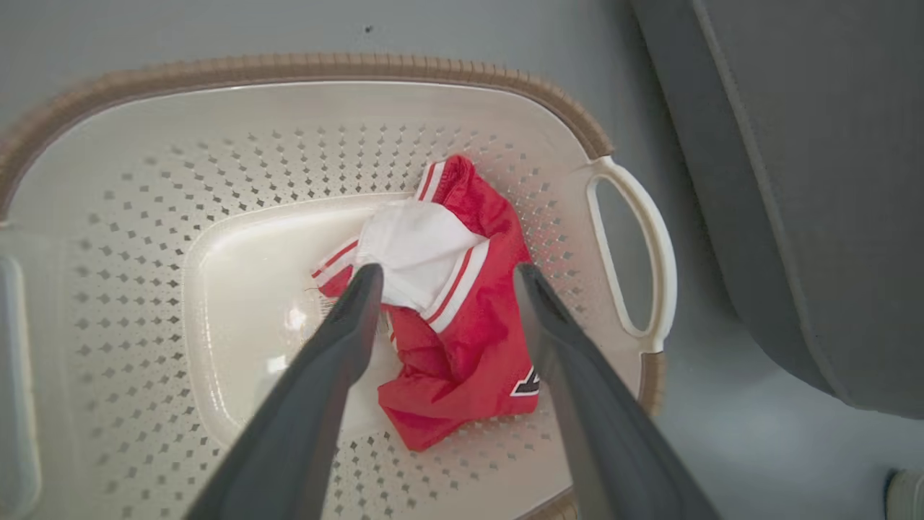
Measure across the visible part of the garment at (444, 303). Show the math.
Physical span ~ 17.0 cm
Edge pixels: (393, 204), (502, 414)
Span in pixels = sqrt((502 - 393)**2 + (414 - 204)**2) = 237 px
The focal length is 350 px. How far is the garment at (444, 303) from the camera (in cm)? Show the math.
Depth = focal length * physical span / span in pixels = 350 * 17.0 / 237 = 25.1 cm
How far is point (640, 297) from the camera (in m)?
0.38
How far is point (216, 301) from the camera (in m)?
0.26
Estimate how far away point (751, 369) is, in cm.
41.4
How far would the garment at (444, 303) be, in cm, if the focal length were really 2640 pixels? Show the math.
Depth = focal length * physical span / span in pixels = 2640 * 17.0 / 237 = 189.4 cm
